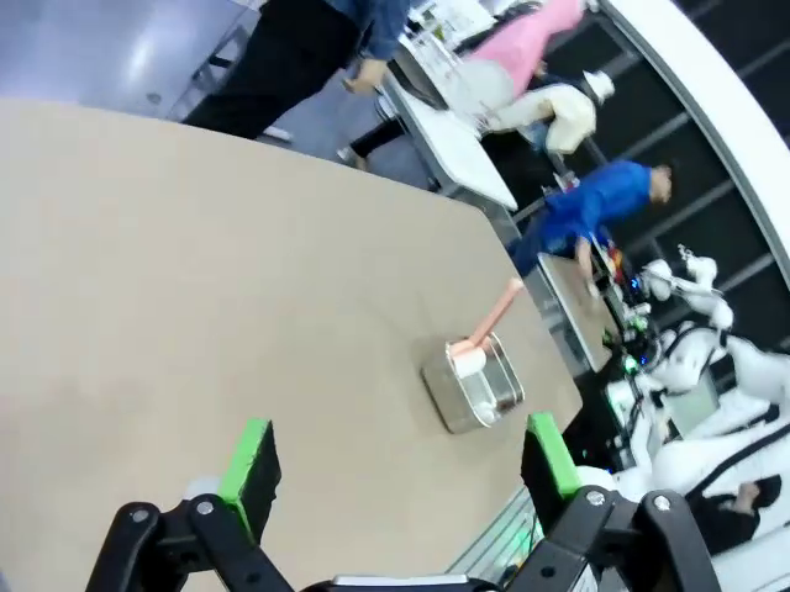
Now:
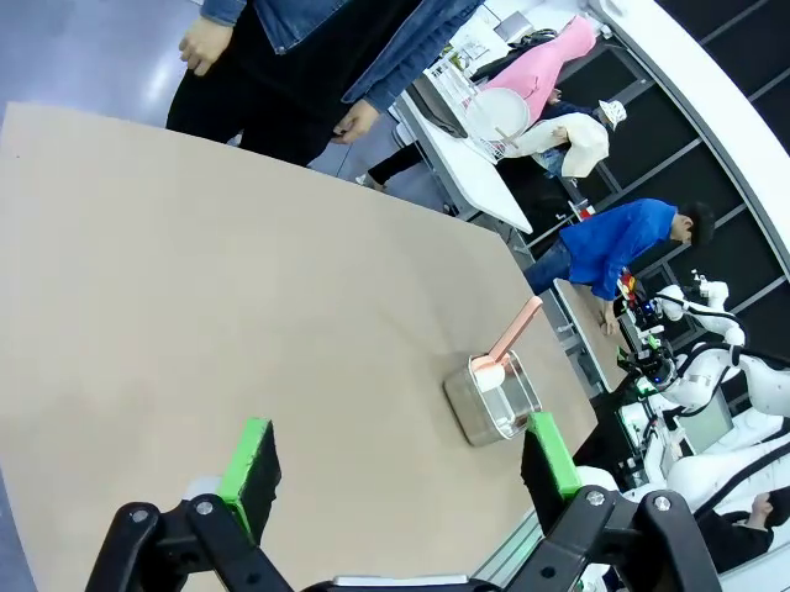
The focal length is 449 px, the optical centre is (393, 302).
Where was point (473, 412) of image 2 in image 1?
[452, 398]
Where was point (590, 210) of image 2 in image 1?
[575, 181]
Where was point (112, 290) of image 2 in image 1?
[73, 289]
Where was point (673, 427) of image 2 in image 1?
[659, 406]
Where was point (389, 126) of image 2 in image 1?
[371, 97]
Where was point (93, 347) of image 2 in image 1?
[54, 351]
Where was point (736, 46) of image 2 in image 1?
[726, 21]
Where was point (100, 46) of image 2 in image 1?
[77, 26]
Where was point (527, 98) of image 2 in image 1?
[512, 70]
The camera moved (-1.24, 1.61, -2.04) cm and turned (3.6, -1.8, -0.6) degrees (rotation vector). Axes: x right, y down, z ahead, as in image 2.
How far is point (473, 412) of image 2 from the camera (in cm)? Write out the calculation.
Same point in image 1: (452, 398)
Lens distortion: small
Corrected for the turn = (452, 398) rotated by (-3.6, 1.8, 0.6) degrees = (466, 429)
Disparity in y = 429 - 412 = 17 px
Pixels from centre = 429 - 302 = 127 px
Depth = (focal length * move down - pixels from centre * move ahead) / disparity = (449 * 1.61 - 127 * (-2.04)) / 17 = (722.89 - (-259.08)) / 17 = 981.97 / 17 = 57.8 cm
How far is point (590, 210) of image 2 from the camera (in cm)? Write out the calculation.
Same point in image 1: (575, 181)
Lens distortion: too large to triangulate
Depth ≈ 453.8 cm
